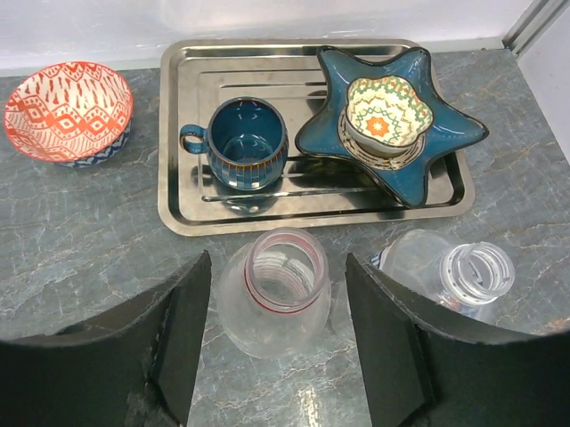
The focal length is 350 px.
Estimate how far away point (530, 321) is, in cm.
35.4
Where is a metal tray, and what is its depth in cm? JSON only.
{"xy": [319, 191], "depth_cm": 38.5}
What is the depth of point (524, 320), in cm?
35.4
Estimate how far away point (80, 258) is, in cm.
33.6
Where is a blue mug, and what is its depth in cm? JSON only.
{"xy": [244, 144], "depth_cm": 38.8}
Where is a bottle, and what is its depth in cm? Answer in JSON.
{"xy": [460, 275], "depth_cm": 17.2}
